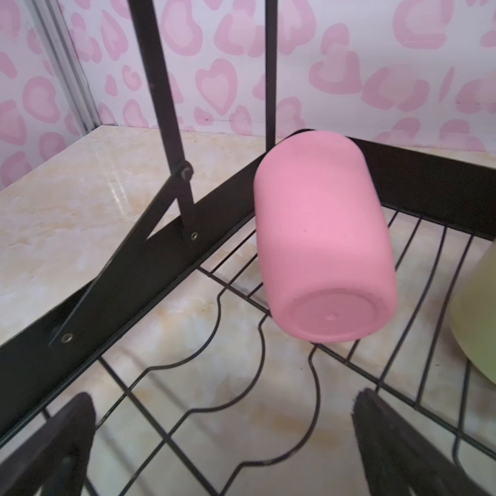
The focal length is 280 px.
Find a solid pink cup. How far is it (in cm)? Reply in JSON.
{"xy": [324, 249], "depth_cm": 12.5}
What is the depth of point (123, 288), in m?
0.17
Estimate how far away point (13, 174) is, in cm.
48.6
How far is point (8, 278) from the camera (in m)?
0.27
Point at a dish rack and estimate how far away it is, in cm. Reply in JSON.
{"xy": [451, 197], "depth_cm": 21.5}
